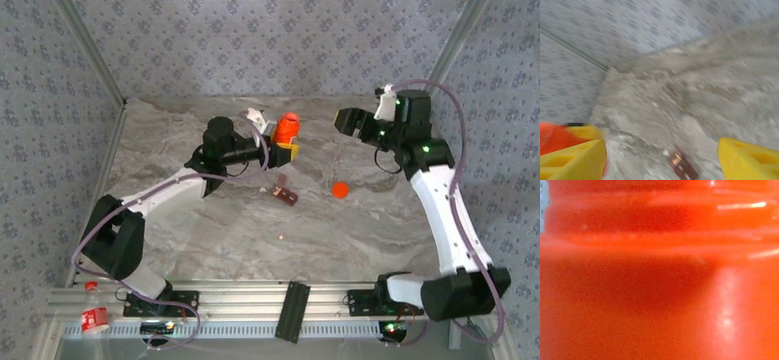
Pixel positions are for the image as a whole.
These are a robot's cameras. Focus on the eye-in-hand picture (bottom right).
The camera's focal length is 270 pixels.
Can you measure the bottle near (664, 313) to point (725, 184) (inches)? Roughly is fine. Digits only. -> 1
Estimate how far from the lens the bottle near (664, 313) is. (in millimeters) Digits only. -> 42
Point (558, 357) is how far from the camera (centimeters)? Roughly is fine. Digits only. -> 5
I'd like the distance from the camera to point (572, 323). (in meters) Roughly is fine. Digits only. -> 0.05
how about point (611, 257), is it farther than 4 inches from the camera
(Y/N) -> N
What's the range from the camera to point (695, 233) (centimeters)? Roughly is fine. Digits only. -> 4
